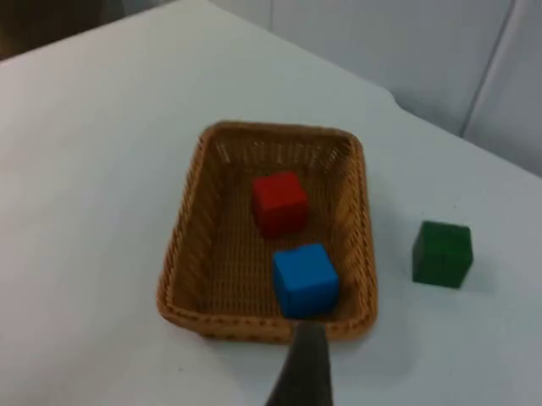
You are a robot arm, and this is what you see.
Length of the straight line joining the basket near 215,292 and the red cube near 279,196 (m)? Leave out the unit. 0.121
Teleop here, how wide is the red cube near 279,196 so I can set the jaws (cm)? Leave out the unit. 6.1
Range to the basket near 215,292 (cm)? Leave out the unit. 52.2
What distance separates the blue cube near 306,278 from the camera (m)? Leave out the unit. 0.471
